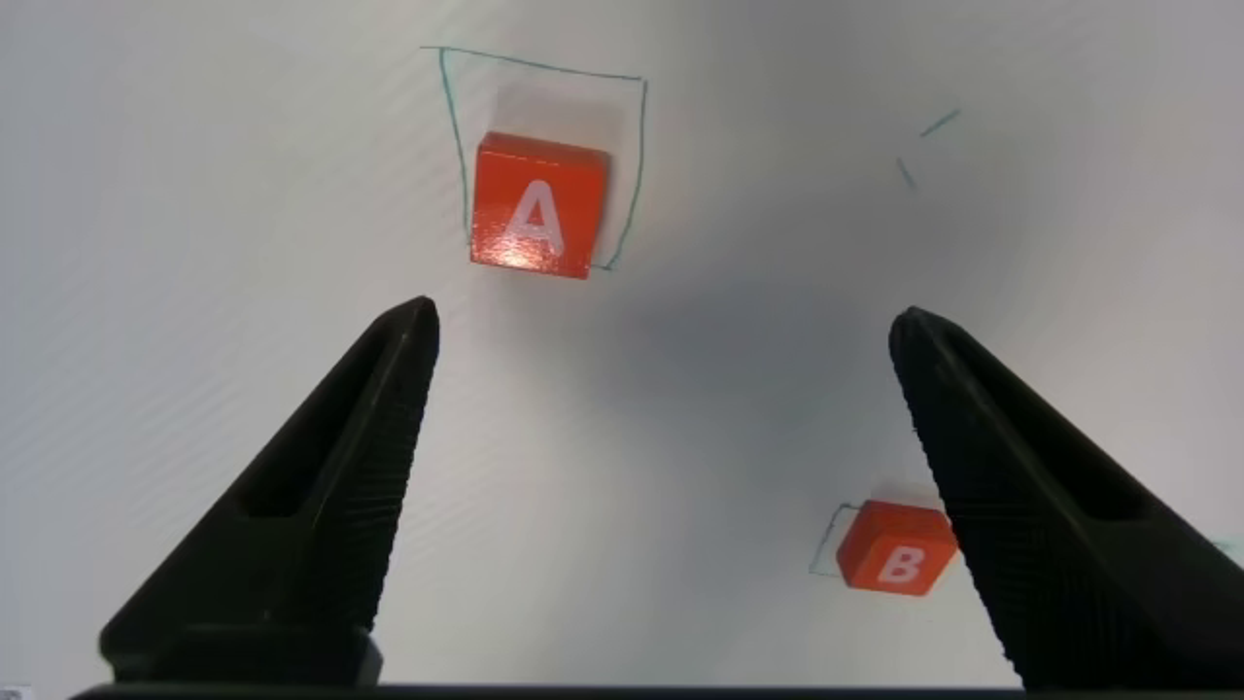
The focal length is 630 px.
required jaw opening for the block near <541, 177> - 3 cm.
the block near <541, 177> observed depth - 14 cm.
